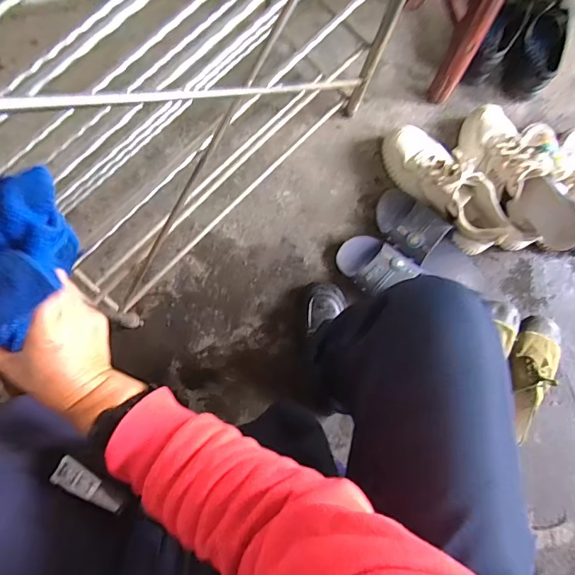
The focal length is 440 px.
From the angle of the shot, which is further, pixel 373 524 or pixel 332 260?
pixel 332 260

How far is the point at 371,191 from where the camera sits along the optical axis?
859 mm

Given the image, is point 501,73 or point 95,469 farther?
point 501,73

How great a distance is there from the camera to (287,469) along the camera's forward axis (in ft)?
1.041

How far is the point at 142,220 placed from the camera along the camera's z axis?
2.631ft

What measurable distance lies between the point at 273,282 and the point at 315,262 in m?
0.089

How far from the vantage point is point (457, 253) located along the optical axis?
849mm

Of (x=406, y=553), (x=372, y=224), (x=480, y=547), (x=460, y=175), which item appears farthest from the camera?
(x=372, y=224)

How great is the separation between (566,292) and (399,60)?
589mm

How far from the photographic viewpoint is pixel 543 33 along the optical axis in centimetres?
88.1

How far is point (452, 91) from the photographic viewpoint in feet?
2.918

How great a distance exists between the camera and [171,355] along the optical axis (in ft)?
2.588

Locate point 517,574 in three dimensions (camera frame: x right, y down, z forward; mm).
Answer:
(182, 227, 345)

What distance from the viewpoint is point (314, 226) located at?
33.27 inches

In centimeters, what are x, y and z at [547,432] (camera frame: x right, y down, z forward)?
(50.7, 28.3, 85.2)

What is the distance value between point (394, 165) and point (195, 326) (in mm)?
485

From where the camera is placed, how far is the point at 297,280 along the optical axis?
2.718 feet

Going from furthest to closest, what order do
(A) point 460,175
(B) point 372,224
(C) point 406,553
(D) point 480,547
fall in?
(B) point 372,224, (A) point 460,175, (D) point 480,547, (C) point 406,553

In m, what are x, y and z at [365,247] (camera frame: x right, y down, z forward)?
(0.144, -0.075, 0.813)

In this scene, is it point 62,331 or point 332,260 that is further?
point 332,260

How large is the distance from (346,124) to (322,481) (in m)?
0.738

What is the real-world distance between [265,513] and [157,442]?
10.2cm

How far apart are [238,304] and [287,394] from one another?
0.186 metres
